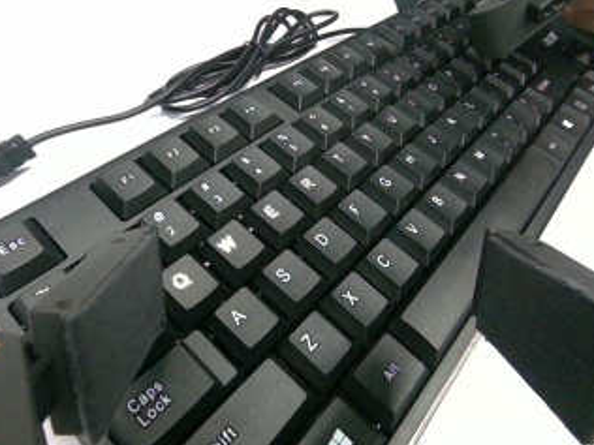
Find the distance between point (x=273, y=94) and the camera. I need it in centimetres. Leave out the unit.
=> 18.0
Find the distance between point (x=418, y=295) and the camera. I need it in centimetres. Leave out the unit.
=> 12.9
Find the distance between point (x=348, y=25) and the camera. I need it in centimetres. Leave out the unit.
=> 26.0
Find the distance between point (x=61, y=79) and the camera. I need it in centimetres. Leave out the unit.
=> 18.7
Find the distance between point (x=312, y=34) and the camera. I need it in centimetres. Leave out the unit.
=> 23.2
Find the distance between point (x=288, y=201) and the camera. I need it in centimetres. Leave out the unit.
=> 14.5
